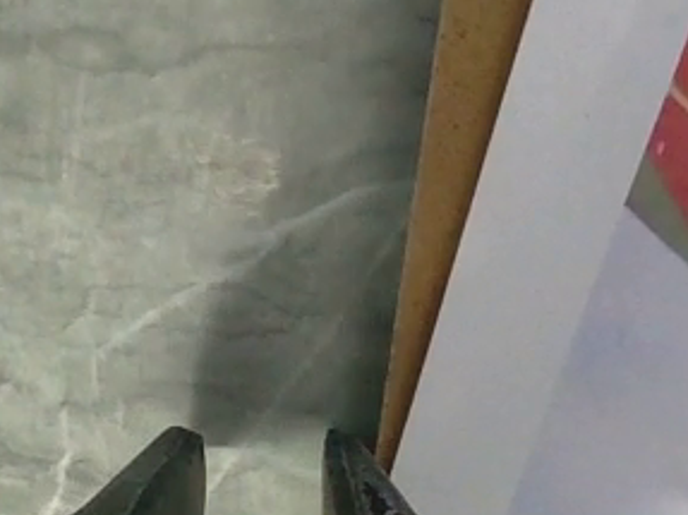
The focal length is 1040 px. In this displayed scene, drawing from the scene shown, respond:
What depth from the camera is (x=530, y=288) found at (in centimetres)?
12.8

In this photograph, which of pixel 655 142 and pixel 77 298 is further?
pixel 77 298

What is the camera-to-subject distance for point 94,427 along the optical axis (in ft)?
0.518

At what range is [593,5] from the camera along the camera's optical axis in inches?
4.43

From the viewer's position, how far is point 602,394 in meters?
0.133

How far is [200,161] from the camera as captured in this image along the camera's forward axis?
134mm

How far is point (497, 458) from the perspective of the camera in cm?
14.1

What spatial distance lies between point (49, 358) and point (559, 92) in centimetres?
8.4

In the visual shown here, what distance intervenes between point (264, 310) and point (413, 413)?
2.5 cm

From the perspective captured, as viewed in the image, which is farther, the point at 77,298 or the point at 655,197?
the point at 77,298

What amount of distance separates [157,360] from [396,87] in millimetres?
54

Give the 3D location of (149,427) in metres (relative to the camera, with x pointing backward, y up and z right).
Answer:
(-0.156, -0.026, -0.030)

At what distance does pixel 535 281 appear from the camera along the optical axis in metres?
0.128

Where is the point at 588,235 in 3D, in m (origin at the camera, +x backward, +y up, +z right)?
(-0.124, 0.002, 0.029)

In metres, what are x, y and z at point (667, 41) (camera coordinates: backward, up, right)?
(-0.113, 0.023, 0.034)

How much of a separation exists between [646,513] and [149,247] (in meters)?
0.077

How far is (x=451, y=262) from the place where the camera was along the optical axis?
5.10 inches

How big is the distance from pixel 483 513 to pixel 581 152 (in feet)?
0.181

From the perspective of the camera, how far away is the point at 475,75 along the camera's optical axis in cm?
11.8

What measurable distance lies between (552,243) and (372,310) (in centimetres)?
2.7
